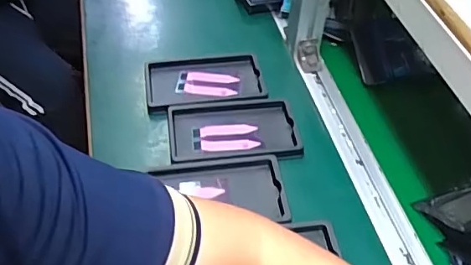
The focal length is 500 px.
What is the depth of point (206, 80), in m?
0.671
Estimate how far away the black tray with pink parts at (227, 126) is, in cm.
62.7
